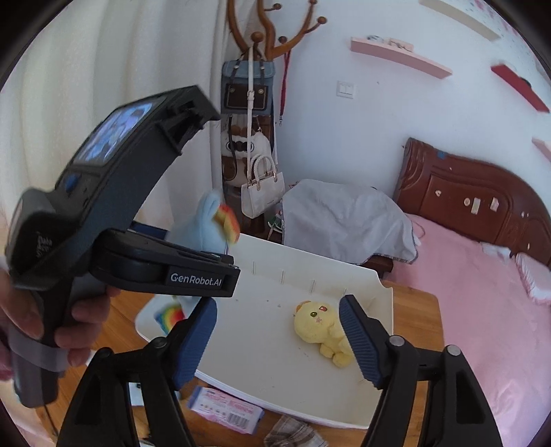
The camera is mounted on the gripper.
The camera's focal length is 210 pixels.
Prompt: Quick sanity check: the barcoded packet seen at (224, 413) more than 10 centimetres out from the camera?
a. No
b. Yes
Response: b.

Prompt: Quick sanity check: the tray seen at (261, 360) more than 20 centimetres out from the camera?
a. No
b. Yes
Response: b.

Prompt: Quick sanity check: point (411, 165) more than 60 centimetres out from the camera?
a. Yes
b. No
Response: a.

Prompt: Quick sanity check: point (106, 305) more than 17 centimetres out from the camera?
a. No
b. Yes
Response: a.

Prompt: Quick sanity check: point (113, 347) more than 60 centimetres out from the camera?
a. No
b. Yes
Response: a.

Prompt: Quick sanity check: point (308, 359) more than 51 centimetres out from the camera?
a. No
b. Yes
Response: a.

